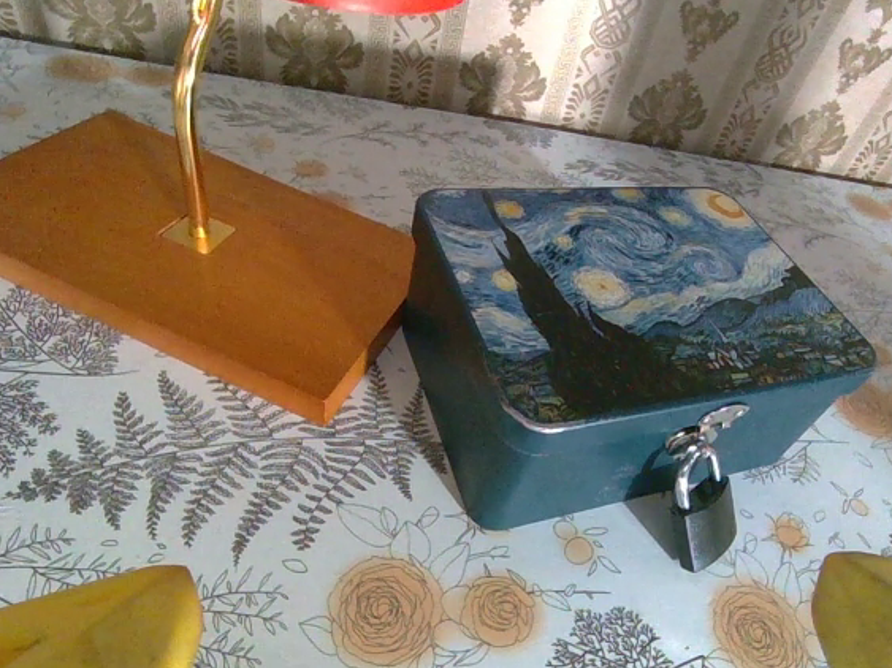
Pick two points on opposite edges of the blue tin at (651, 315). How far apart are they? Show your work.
Real size: about 18.5 cm
Edges: (419, 372), (808, 278)
Size in the image = sqrt((808 - 419)^2 + (372 - 278)^2) = 400 px
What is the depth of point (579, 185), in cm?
44.6
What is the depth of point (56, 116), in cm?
36.5
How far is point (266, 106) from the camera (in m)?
0.423
